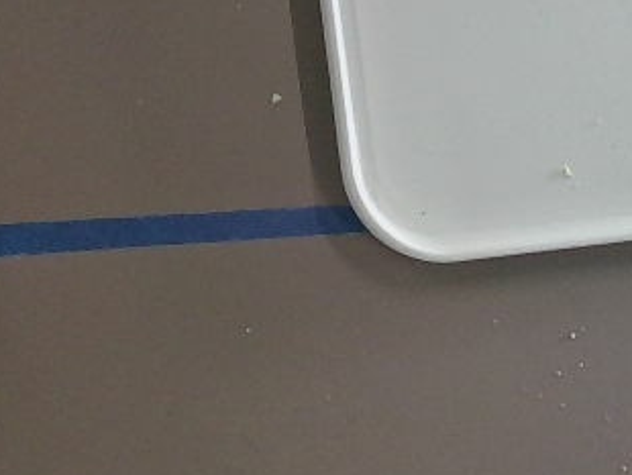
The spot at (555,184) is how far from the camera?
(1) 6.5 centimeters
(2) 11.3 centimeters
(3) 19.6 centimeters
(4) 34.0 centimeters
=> 4
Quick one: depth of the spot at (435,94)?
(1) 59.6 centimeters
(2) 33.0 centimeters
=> 2
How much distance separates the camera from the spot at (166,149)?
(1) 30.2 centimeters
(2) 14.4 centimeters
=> 1
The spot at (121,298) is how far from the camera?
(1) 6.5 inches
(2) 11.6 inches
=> 2
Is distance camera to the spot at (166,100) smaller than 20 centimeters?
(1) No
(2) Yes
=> 1
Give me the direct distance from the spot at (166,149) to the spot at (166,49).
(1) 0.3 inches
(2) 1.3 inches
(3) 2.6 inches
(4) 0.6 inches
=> 2
